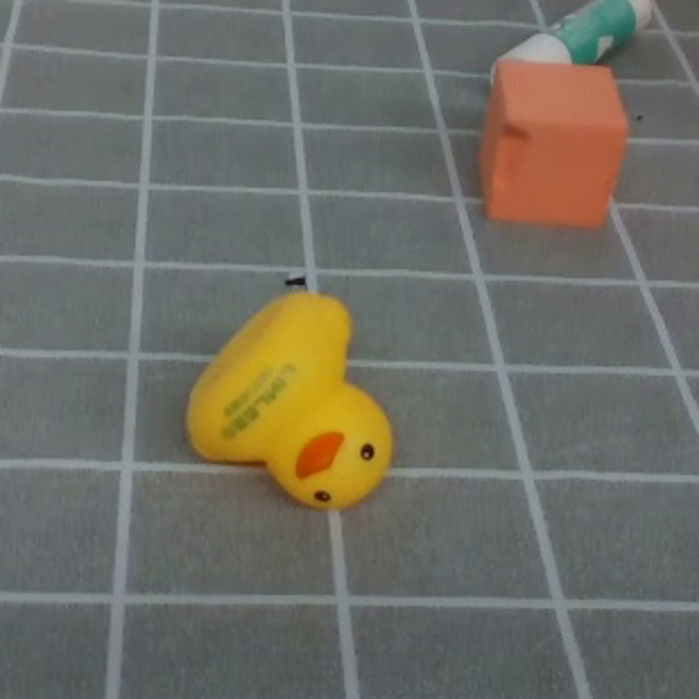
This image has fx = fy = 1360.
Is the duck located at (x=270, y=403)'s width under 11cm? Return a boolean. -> true
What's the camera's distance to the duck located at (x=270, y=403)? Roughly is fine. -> 0.30m
